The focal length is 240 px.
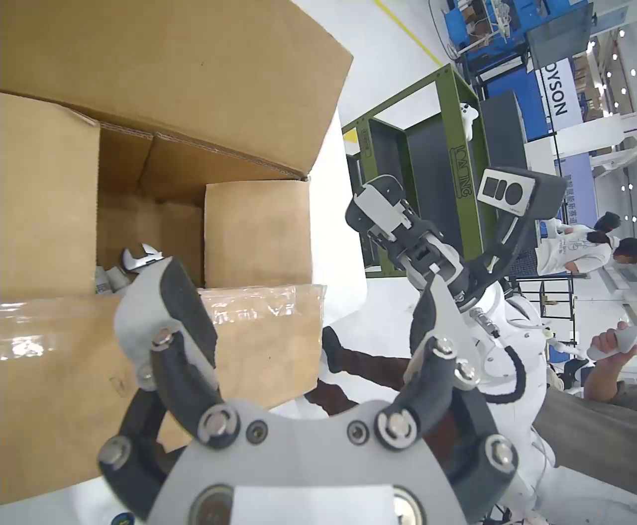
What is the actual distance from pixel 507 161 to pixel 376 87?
1.35m

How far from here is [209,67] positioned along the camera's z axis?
0.553 feet

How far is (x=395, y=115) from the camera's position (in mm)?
2032

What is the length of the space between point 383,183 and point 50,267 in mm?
253

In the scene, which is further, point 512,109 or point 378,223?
point 512,109

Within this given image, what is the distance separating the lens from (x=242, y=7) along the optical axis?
15.6cm

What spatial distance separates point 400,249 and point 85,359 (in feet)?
0.80

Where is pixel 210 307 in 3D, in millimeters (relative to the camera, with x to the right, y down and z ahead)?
(-81, 34, 192)

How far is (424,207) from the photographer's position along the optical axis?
1181 millimetres

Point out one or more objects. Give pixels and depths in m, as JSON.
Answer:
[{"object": "steel wrench", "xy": [143, 259], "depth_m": 0.289}, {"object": "box", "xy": [150, 58], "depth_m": 0.150}]

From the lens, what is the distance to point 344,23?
65.79 inches

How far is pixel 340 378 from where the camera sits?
4.499 feet

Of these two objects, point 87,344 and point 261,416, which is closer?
point 261,416

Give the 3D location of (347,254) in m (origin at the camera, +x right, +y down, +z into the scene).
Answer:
(0.086, -0.027, 0.553)

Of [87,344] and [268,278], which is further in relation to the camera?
[268,278]

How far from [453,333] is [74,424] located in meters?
0.21

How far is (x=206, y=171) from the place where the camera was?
0.24 m

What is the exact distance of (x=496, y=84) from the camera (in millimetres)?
4069
